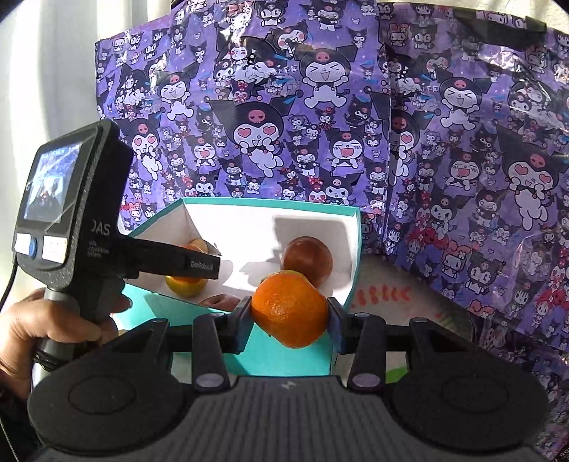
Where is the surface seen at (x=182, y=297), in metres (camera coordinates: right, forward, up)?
(-0.153, 0.357, -0.083)

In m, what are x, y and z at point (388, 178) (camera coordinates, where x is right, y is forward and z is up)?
(0.137, 0.337, 0.083)

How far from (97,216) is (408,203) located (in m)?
0.350

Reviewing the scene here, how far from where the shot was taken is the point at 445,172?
11.17 inches

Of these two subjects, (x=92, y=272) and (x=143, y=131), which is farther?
(x=143, y=131)

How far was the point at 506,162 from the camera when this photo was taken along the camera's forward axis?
0.735 ft

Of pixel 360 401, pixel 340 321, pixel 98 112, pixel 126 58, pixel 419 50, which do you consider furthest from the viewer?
pixel 98 112

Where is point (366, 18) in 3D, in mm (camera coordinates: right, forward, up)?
(98, 235, 278)

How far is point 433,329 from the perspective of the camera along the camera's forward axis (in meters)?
0.077

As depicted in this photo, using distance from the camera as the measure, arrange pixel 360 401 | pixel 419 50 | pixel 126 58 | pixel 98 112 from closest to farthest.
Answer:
pixel 360 401 → pixel 419 50 → pixel 126 58 → pixel 98 112

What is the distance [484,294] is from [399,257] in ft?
0.455

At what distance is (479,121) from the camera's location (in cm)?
24.7

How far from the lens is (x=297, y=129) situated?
1.056ft

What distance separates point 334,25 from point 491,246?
315 millimetres

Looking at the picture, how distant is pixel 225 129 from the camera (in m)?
0.332

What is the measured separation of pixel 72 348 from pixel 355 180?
1.145 ft

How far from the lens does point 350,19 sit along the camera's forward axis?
0.779 ft

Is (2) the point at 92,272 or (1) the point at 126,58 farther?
(1) the point at 126,58

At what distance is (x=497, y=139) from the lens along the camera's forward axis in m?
0.232

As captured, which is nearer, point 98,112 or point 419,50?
point 419,50

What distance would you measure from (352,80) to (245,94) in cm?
13.3

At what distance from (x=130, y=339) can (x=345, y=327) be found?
0.252ft

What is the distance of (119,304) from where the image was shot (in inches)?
6.25
